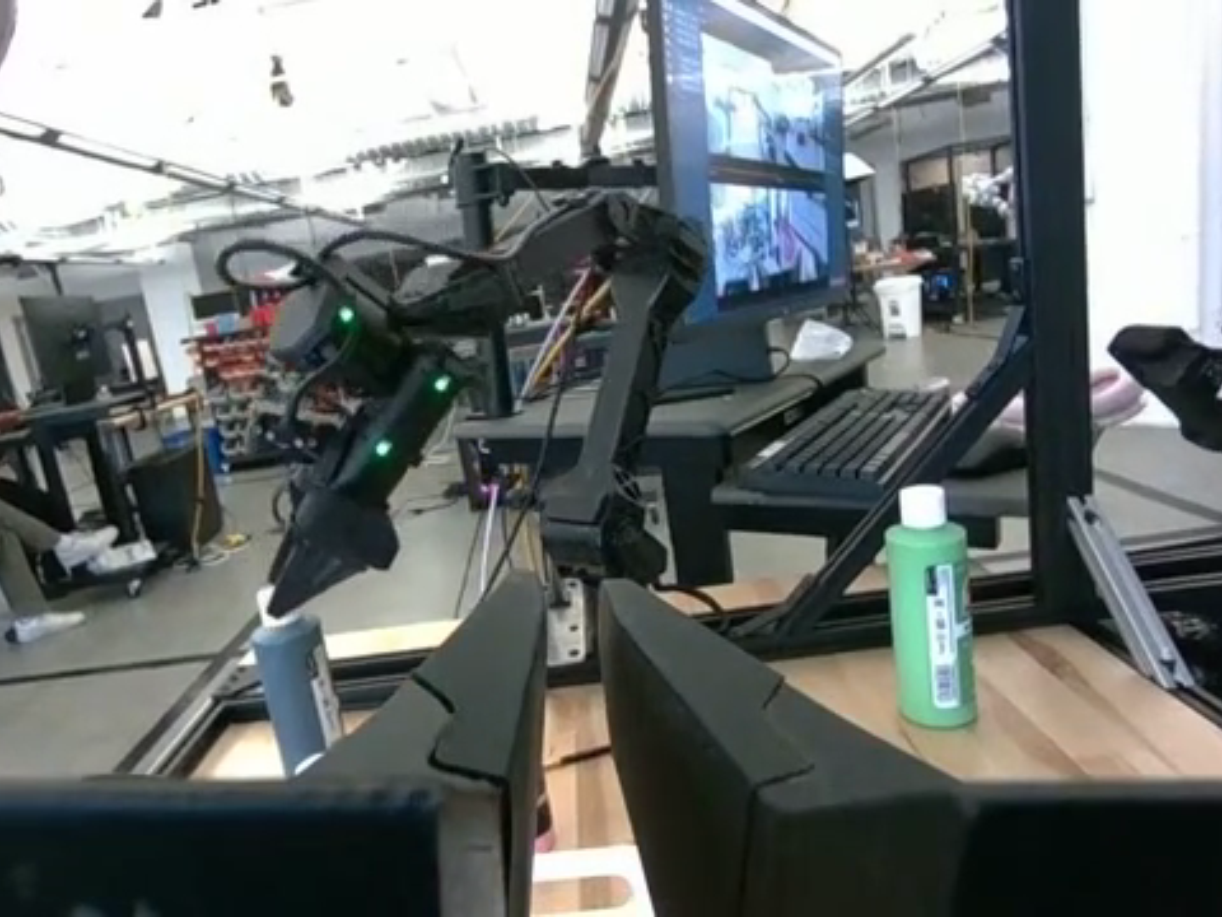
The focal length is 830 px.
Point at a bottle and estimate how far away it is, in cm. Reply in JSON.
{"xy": [927, 551], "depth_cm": 53.7}
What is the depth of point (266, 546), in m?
4.378
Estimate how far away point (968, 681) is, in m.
0.550
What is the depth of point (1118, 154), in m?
3.555
